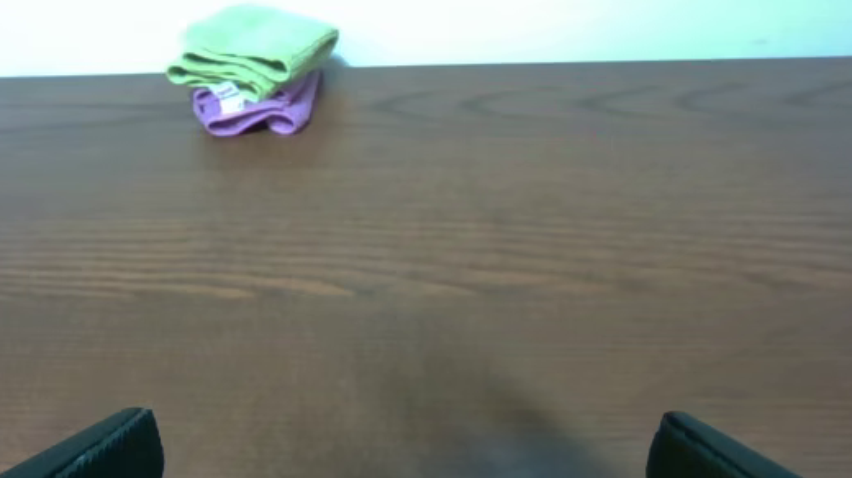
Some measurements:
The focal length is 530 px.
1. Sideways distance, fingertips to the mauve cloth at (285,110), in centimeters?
10.1 cm to the left
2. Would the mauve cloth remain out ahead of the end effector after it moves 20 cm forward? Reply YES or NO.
YES
